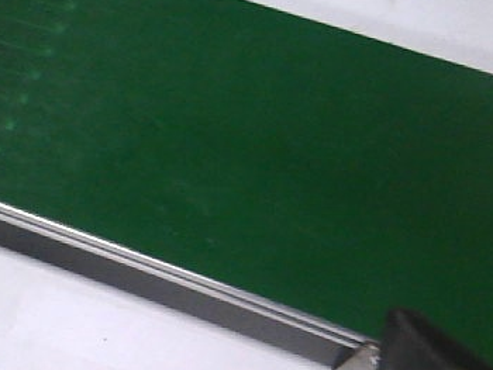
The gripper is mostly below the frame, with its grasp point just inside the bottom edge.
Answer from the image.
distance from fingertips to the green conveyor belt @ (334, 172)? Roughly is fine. 8 in
